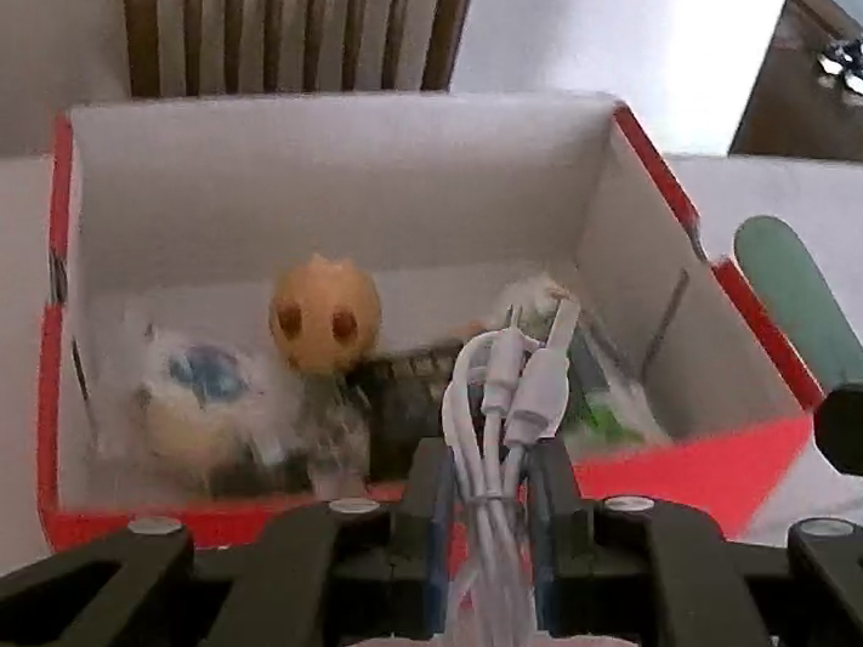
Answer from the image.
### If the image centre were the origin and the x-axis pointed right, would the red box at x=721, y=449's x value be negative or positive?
Positive.

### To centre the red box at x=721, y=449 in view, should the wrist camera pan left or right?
Right.

